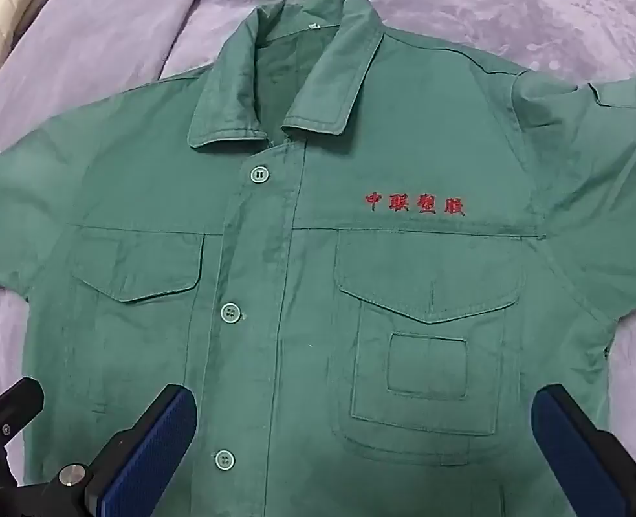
Prompt: What's the depth of the point at x=43, y=312 in this frame?
Response: Somewhere near 30.9 centimetres.

Prompt: At what distance from the camera does the point at x=96, y=352 appear?
Response: It's roughly 30.3 centimetres from the lens.

Prompt: Determine the distance from the point at x=296, y=78 to the point at x=519, y=393.
Response: Approximately 30.2 centimetres.

